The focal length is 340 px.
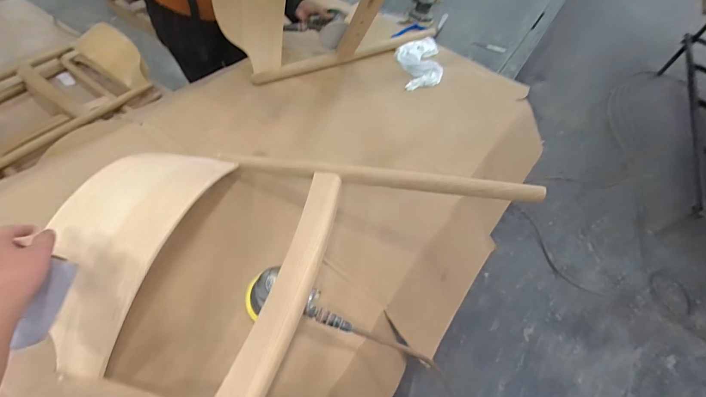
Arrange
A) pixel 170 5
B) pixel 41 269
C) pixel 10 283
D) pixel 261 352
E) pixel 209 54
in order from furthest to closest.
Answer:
1. pixel 209 54
2. pixel 170 5
3. pixel 261 352
4. pixel 41 269
5. pixel 10 283

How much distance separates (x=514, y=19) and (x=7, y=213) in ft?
5.953

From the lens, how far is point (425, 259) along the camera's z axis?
0.785 meters

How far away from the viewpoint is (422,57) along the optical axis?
1.190m

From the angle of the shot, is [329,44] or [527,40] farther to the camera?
[527,40]

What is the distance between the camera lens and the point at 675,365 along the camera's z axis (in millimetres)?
1403

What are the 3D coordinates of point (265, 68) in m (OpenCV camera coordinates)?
(-0.250, -0.374, 0.985)

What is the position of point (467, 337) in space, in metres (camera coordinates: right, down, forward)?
(0.459, 0.560, 1.379)

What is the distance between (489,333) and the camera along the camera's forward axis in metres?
1.403

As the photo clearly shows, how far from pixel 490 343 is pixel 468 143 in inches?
34.54

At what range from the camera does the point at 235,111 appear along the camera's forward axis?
900 millimetres

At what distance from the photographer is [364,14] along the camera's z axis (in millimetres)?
958

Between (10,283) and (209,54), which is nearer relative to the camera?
(10,283)

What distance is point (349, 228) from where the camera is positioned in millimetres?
768

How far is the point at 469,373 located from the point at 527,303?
432 millimetres

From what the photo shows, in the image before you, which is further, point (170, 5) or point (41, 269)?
point (170, 5)

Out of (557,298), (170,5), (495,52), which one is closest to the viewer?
(170,5)

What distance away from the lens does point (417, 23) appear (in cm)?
130.8

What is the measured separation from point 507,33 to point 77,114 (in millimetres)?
1814

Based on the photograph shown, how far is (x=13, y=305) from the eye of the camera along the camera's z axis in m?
0.351

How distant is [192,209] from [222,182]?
93mm

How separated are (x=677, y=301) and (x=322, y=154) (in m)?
1.876

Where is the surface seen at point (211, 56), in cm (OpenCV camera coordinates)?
(-49.0, -49.4, 118.9)
